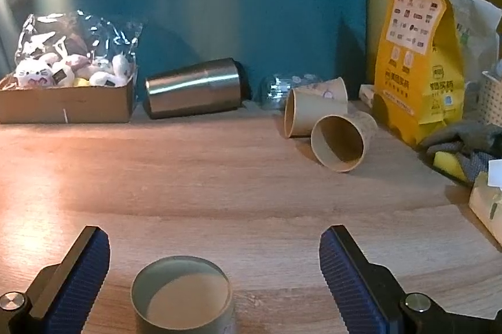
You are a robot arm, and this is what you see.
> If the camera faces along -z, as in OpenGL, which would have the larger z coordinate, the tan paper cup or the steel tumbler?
The tan paper cup
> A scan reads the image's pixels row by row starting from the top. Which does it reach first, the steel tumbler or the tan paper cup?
The steel tumbler
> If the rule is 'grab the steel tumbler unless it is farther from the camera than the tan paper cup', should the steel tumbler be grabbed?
No
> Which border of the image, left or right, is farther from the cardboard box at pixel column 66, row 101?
Right
